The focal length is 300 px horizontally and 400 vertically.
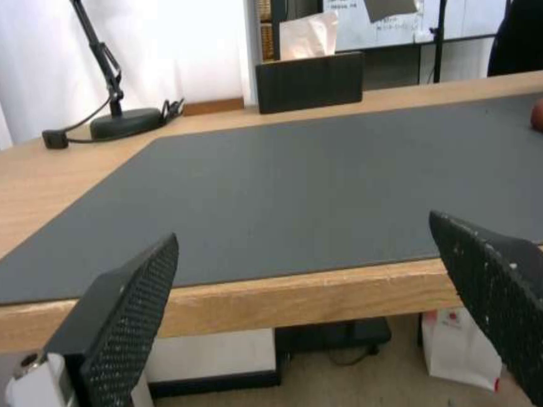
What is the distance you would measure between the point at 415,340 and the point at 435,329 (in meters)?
0.16

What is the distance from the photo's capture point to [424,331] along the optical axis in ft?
3.45

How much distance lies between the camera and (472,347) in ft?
3.34

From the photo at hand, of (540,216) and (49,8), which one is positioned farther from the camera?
(49,8)

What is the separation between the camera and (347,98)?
685mm

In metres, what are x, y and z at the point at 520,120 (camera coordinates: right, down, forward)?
(0.372, -0.093, 0.443)

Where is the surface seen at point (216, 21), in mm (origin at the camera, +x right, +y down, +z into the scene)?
(-131, -327, 724)

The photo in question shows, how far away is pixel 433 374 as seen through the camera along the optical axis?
106.3cm

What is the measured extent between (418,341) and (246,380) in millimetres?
656

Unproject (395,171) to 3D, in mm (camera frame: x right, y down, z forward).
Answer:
(134, -26, 326)

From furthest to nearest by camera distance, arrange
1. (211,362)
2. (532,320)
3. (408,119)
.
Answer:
(211,362)
(408,119)
(532,320)

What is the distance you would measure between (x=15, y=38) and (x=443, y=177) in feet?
3.12

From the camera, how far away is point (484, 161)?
320mm

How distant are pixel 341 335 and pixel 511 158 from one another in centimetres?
93.5

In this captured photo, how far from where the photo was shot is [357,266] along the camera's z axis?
0.20 m

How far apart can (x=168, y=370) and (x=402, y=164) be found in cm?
103.7

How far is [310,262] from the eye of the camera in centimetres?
21.1

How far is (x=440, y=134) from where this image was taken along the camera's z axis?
1.357ft

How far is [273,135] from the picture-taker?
1.638ft

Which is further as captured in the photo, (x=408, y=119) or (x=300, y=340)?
(x=300, y=340)

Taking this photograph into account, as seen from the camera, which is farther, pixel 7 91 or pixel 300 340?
pixel 300 340

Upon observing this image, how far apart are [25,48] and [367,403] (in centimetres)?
123.7

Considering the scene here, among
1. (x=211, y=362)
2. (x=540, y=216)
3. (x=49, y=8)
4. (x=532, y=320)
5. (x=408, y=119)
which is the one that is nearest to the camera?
(x=532, y=320)
